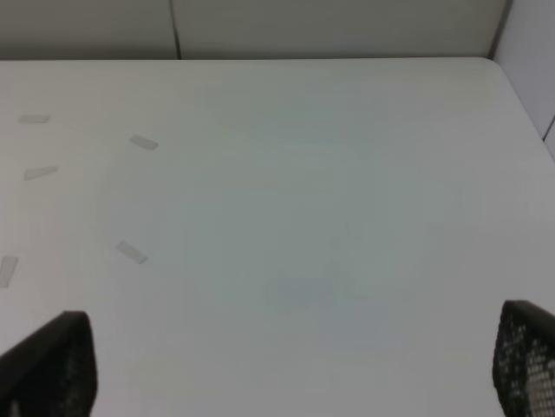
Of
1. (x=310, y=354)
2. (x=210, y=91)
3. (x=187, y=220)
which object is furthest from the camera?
(x=210, y=91)

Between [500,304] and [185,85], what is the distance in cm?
42.6

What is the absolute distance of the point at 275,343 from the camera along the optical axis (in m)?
0.42

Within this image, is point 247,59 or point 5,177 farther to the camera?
point 247,59

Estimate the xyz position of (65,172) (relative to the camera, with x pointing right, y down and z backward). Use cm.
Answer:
(-21.6, -3.7, -53.7)

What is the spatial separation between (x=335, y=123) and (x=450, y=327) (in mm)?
267

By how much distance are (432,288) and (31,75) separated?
52.5 cm

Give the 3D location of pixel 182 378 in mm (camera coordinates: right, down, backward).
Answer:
(-72, 126, -397)

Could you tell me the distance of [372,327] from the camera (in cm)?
42.9

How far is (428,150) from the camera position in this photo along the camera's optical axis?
22.60 inches

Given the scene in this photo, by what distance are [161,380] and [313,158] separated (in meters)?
0.28

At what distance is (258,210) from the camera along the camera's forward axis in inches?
20.06

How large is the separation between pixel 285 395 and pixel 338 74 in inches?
16.51

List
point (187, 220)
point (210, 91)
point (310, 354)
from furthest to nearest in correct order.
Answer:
point (210, 91) → point (187, 220) → point (310, 354)

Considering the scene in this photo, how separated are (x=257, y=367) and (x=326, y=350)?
2.17 inches

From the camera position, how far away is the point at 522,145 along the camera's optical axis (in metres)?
0.58

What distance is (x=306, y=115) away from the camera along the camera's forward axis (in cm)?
60.9

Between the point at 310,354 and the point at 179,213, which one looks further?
the point at 179,213

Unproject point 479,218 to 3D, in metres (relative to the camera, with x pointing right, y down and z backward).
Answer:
(0.193, 0.009, -0.511)

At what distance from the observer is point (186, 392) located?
1.281 feet

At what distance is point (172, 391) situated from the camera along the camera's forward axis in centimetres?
39.1

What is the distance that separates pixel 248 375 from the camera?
40.0 centimetres

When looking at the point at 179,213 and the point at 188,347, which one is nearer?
the point at 188,347
